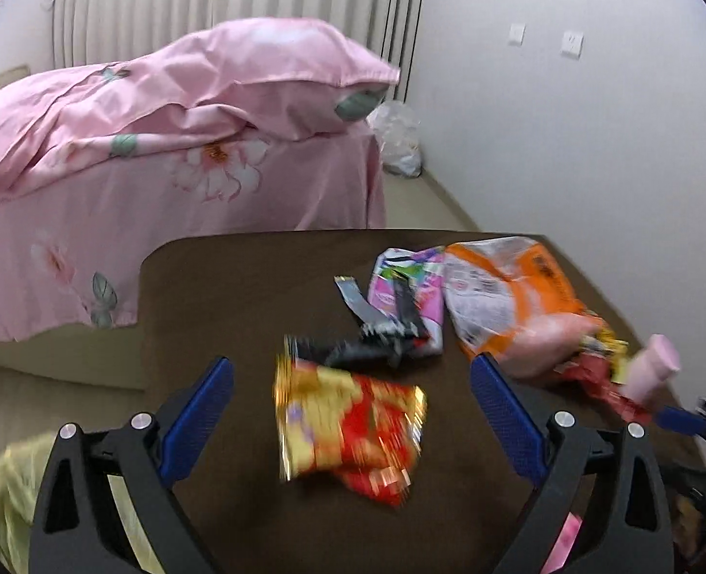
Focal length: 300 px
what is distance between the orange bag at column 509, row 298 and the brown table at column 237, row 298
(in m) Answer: 0.222 m.
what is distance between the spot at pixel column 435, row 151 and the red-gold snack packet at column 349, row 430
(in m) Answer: 1.707 m.
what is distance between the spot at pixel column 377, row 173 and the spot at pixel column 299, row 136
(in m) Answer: 0.135 m.
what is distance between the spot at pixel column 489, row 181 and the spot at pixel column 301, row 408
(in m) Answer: 1.294 m.
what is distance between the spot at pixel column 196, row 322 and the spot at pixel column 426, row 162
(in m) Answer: 1.746 m.
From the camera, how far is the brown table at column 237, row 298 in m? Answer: 0.206 m.
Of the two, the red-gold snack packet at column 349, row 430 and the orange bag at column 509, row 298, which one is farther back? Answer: The orange bag.
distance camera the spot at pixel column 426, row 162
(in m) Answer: 1.651 m.
